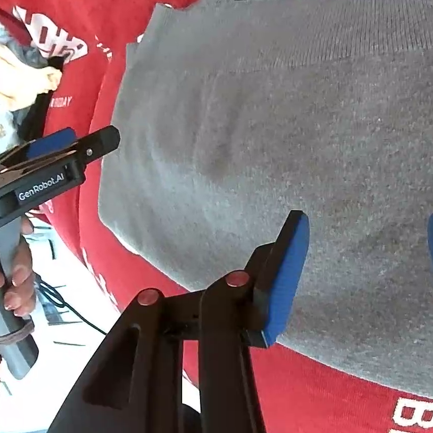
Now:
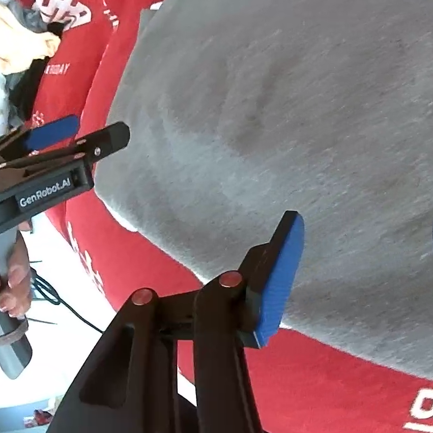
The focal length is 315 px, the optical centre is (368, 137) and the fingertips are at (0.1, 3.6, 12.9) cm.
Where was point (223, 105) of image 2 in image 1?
[197, 135]
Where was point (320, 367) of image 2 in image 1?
[306, 377]
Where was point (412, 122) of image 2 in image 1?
[361, 141]
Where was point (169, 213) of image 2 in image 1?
[163, 237]
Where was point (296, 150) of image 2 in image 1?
[259, 176]
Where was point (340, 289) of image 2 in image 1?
[310, 305]
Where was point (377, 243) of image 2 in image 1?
[337, 261]
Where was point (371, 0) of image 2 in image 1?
[326, 15]
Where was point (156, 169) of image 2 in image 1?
[150, 197]
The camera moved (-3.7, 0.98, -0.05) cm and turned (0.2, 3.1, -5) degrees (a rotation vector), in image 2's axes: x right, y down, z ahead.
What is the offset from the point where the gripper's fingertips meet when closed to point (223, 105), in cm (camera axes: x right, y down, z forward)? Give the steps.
Match in image 1: (197, 135)
Lens distortion: too large to triangulate
Depth ≈ 21.4 cm
Right of the camera ≈ -10.8 cm
Down from the camera ≈ -2.4 cm
From the fingertips = (right, down, depth) - fingertips = (-10.8, -2.4, 21.4) - (0.1, 3.6, 12.9) = (-10.9, -6.0, 8.5) cm
Would closing now pinch that exact spot? no
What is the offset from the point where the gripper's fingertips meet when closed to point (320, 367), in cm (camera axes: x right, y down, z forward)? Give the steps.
Match in image 1: (306, 377)
Lens distortion: too large to triangulate
Depth ≈ 17.9 cm
Right of the camera ≈ -3.5 cm
Down from the camera ≈ 16.4 cm
From the fingertips = (right, down, depth) - fingertips = (-3.5, 16.4, 17.9) - (0.1, 3.6, 12.9) = (-3.6, 12.8, 5.0) cm
Would closing now pinch that exact spot? no
